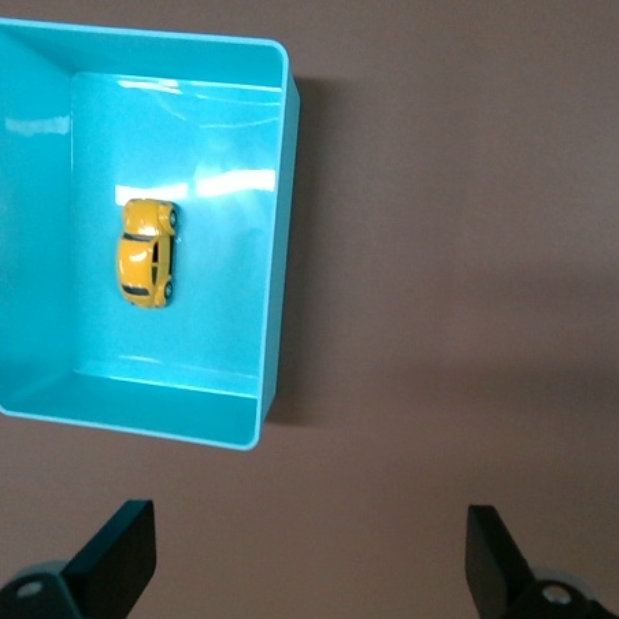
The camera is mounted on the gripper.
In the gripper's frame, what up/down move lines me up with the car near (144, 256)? Up 10.5 cm
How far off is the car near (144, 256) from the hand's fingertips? Roughly 39.3 cm
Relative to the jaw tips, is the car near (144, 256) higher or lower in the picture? Higher
